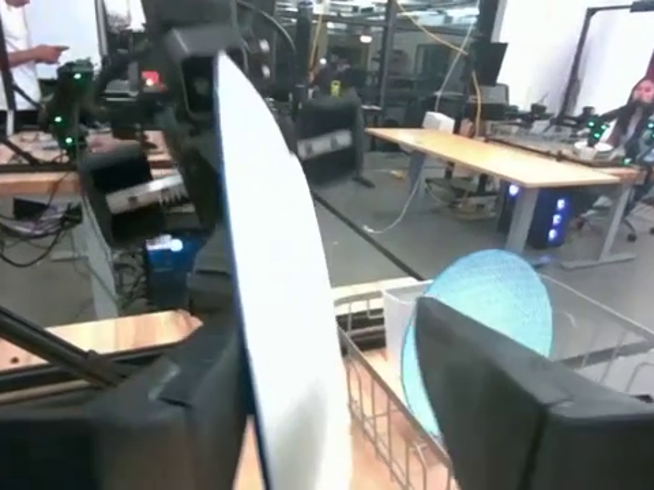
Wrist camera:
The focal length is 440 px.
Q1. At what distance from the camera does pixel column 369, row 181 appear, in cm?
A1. Roughly 454.9 cm from the viewpoint.

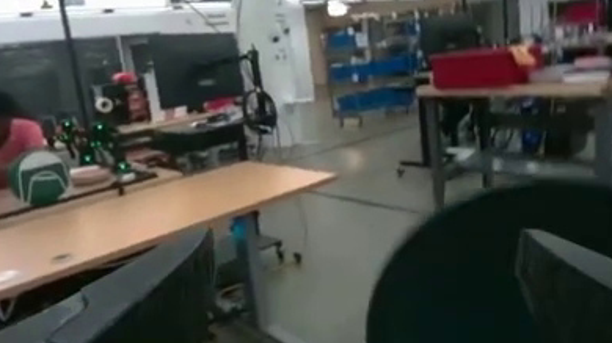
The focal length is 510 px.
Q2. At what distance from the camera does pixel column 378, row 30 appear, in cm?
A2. Roughly 554.1 cm from the viewpoint.

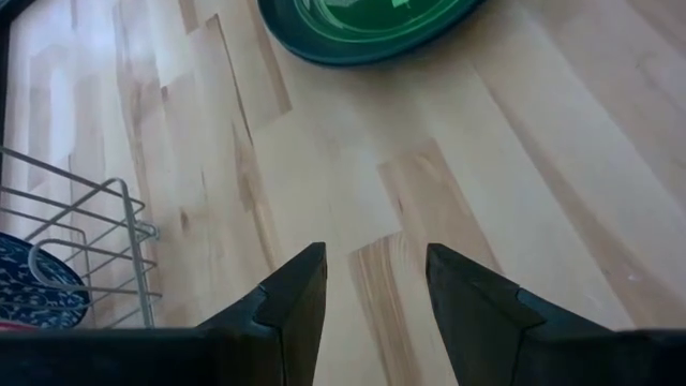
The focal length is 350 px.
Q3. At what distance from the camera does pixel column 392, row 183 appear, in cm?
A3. Roughly 23.4 cm from the viewpoint.

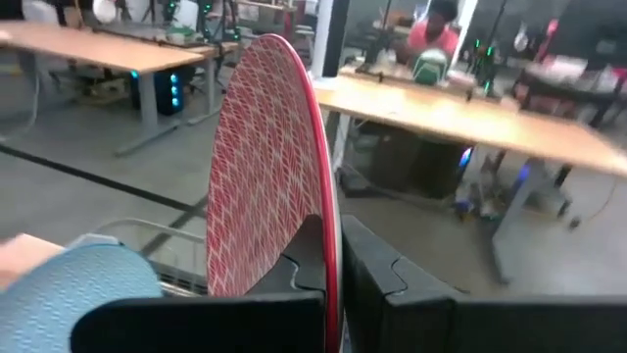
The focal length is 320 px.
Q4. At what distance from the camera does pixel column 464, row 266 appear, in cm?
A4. Roughly 183.0 cm from the viewpoint.

